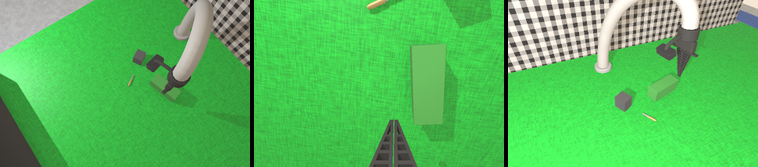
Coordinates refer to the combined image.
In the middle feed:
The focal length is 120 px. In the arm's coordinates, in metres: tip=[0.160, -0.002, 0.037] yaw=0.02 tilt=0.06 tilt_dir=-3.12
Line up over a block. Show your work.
Block: pixel (428, 83)
Spot straight below the gripper: (397, 86)
Error right in the image: about 0.053 m
Error up in the image: about 0.029 m
Image right, in the arm's axes = (cos(yaw), sin(yaw)) = (cos(0.02), sin(0.02)) = (1.000, 0.020)
Image up, in the arm's axes = (-sin(yaw), cos(yaw)) = (-0.020, 1.000)
Move = error right * image right + error up * image up = 0.053 * (1.000, 0.020) + 0.029 * (-0.020, 1.000) = (0.052, 0.030) m
New position = tip + move = (0.160, -0.002) + (0.052, 0.030) = (0.212, 0.028) m
Distance to move = sqrt(0.052^2 + 0.030^2) = 0.060 m
Lined up to begin with (within 0.02 m)? 0.060 >= 0.02, so no
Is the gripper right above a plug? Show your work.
Plug: pixel (382, 0)
Spot straight below the gripper: (397, 86)
Error right in the image: about -0.030 m
Error up in the image: about 0.165 m
Image right, in the arm's axes = (cos(yaw), sin(yaw)) = (cos(0.02), sin(0.02)) = (1.000, 0.020)
Image up, in the arm's axes = (-sin(yaw), cos(yaw)) = (-0.020, 1.000)
Move = error right * image right + error up * image up = -0.030 * (1.000, 0.020) + 0.165 * (-0.020, 1.000) = (-0.033, 0.164) m
New position = tip + move = (0.160, -0.002) + (-0.033, 0.164) = (0.127, 0.162) m
Distance to move = sqrt((-0.033)^2 + 0.164^2) = 0.167 m
Lined up (within 0.02 m)? 0.167 >= 0.02, so no
